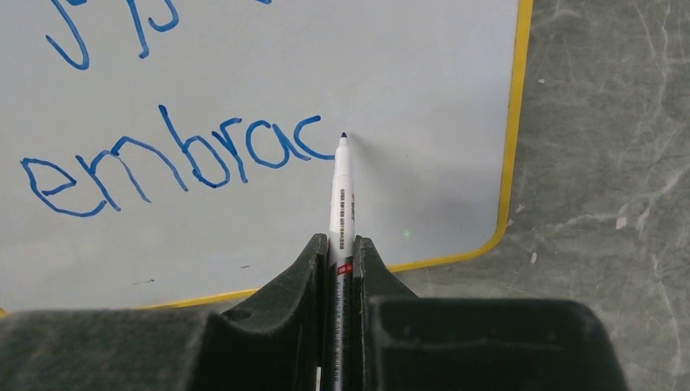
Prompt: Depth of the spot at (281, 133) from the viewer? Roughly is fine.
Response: approximately 20 cm

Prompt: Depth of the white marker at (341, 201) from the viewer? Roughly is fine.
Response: approximately 16 cm

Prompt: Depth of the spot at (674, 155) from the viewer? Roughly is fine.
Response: approximately 29 cm

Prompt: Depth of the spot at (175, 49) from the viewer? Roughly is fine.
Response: approximately 17 cm

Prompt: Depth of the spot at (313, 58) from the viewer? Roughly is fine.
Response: approximately 17 cm

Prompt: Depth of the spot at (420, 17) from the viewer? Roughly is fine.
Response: approximately 17 cm

